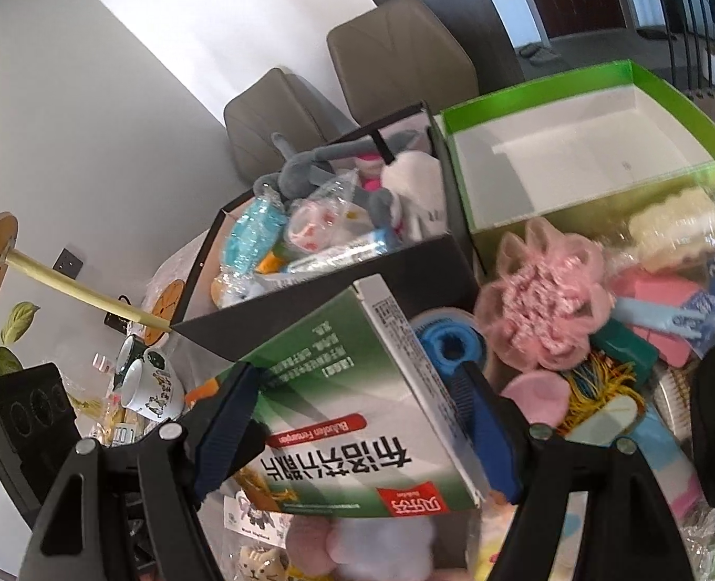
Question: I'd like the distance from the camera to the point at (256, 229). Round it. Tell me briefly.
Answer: I'd say 11 in.

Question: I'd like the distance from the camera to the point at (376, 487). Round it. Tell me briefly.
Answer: I'd say 4 in.

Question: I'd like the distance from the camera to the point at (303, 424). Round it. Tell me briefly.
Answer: I'd say 4 in.

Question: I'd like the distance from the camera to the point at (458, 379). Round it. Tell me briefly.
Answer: I'd say 4 in.

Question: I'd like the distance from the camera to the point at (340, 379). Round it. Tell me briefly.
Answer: I'd say 4 in.

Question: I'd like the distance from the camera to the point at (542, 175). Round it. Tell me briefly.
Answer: I'd say 11 in.

